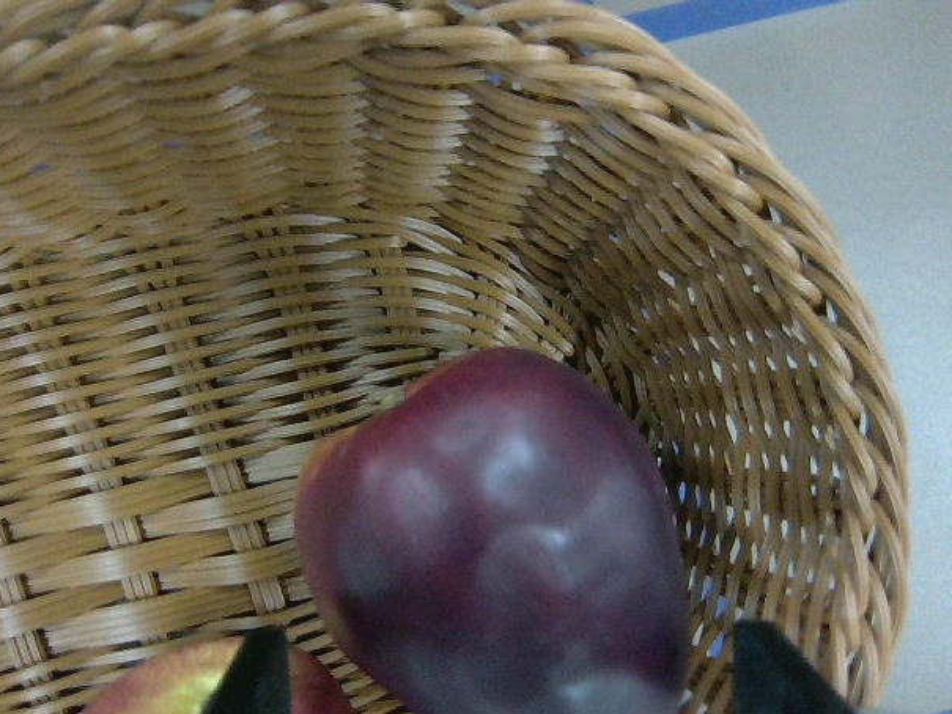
(1) Facing the camera, which way do I nudge the maroon apple at [488, 541] so it gets nearer the red apple at [167, 691], my left or right?
Solution: right
(2) The red apple at [167, 691] is not as close as the maroon apple at [488, 541] to which side edge of the photo, right or left?
Solution: right
(3) In a NumPy image array indexed as img[row, col] with row 0 at the top, is the row index of the red apple at [167, 691] larger than that of the maroon apple at [488, 541]?
Solution: yes
